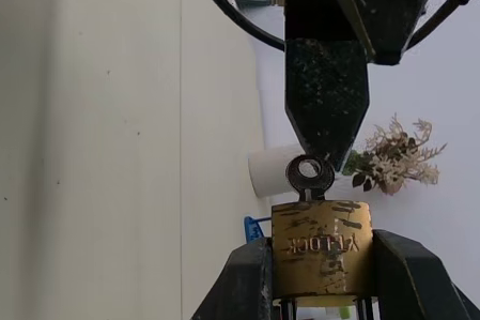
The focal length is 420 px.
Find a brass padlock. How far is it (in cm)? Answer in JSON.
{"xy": [321, 248], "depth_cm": 9.5}
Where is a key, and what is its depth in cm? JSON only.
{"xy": [310, 177], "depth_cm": 11.1}
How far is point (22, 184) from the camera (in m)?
0.187
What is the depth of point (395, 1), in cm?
9.3
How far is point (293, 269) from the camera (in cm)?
9.5
